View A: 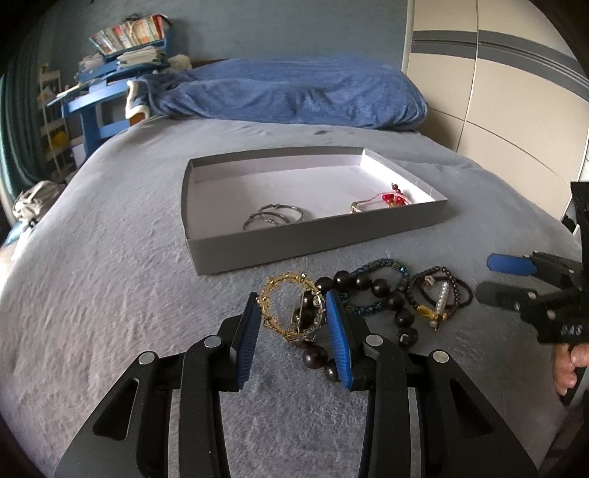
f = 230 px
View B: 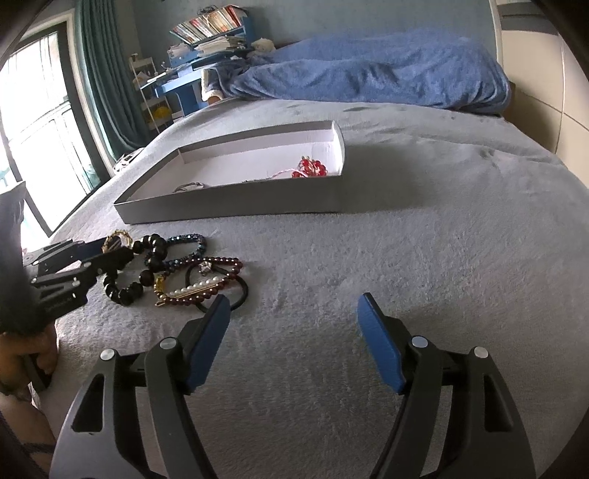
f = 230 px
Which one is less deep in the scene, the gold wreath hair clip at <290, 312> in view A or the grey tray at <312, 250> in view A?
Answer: That's the gold wreath hair clip.
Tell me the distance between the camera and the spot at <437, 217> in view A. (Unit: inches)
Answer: It's roughly 9.7 inches from the lens.
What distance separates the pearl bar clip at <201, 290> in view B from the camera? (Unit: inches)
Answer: Its depth is about 6.1 inches.
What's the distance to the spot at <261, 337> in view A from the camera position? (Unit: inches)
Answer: Its depth is about 5.2 inches.
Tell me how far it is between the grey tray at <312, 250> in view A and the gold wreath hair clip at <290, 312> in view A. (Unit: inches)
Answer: Just about 2.4 inches.
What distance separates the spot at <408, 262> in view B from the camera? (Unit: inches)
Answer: I'd say 5.8 inches.
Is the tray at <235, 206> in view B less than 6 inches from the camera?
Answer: no
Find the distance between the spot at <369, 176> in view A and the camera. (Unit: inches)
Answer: Around 13.7 inches.
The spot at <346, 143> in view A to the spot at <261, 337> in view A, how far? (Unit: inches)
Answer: They're about 21.4 inches apart.
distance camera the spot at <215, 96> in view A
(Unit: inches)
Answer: Close to 29.7 inches.
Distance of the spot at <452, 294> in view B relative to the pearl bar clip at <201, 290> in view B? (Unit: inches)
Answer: Approximately 7.0 inches.
